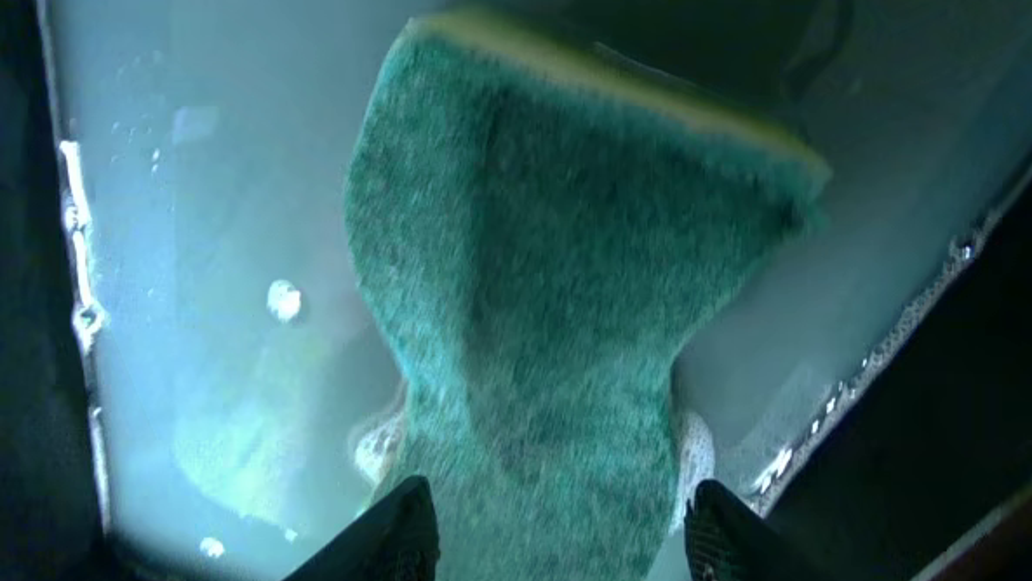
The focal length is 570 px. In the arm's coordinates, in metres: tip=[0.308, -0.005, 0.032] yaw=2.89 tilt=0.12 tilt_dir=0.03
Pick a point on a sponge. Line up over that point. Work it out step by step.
Sponge: at (557, 293)
Going straight down, the gripper lands at: (565, 449)
Gap right in the picture ≈ -0.001 m
Gap up in the picture ≈ 0.034 m
Picture right, in the arm's axes = (cos(yaw), sin(yaw)) = (cos(2.89), sin(2.89)) = (-0.969, 0.249)
Picture up, in the arm's axes = (-sin(yaw), cos(yaw)) = (-0.249, -0.969)
Move = gap right × picture right + gap up × picture up = -0.001 × (-0.969, 0.249) + 0.034 × (-0.249, -0.969) = (-0.007, -0.033) m
Target = tip + move = (0.308, -0.005) + (-0.007, -0.033) = (0.301, -0.038) m
Length of the move = √((-0.007)² + (-0.033)²) = 0.034 m
Lined up before the move (within 0.02 m)? 0.034 ≥ 0.02, so no
